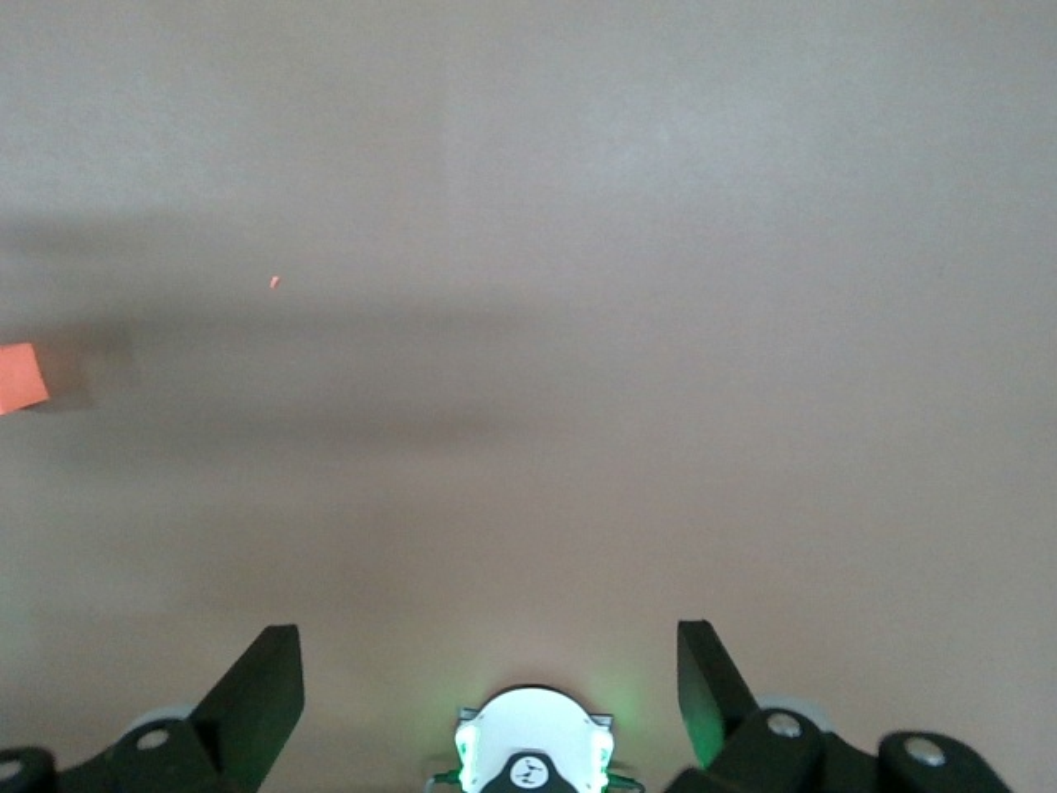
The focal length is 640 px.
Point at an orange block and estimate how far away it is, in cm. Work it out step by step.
Position in the image: (23, 389)
Edge pixels: (5, 345), (24, 405)
Size in the image = √((24 - 5)² + (405 - 345)²) = 63 px
Physical size ≈ 6.3 cm
Depth = focal length × physical size / size in the image = 640 × 6.3 / 63 = 64.0 cm
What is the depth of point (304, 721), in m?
0.798
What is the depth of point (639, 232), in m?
0.604
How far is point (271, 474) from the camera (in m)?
0.700
